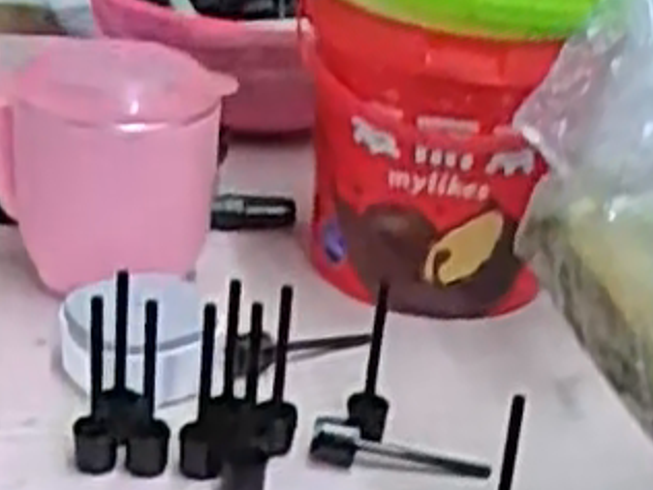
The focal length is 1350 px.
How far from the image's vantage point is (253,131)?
0.69 meters

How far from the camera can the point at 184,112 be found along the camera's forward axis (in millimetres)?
516

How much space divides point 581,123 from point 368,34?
0.296ft

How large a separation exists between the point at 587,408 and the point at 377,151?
132mm

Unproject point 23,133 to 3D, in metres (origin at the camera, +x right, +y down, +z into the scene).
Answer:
(-0.120, -0.044, 0.553)

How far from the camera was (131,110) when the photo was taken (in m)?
0.51

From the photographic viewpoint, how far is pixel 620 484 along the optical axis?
0.50 metres

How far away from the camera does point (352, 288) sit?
22.68 inches

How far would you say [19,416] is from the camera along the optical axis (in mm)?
477

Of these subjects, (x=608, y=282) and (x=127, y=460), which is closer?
(x=608, y=282)

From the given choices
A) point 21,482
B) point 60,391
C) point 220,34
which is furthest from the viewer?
point 220,34

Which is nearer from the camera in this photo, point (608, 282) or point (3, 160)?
point (608, 282)

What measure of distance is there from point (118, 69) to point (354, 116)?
93 mm

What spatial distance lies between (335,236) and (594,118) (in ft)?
0.43

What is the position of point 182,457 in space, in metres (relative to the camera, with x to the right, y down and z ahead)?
(-0.048, 0.071, 0.454)

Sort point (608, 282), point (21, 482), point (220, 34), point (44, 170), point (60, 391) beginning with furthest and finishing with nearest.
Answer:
point (220, 34)
point (44, 170)
point (60, 391)
point (21, 482)
point (608, 282)

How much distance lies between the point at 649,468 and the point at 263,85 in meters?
0.28

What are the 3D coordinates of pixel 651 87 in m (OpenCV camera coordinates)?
(0.119, -0.058, 0.489)

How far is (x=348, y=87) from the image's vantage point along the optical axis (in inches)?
21.41

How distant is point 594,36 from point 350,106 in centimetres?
10.8

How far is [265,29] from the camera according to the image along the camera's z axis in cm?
67.1

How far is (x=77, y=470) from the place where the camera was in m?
0.46

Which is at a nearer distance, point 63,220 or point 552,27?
point 552,27
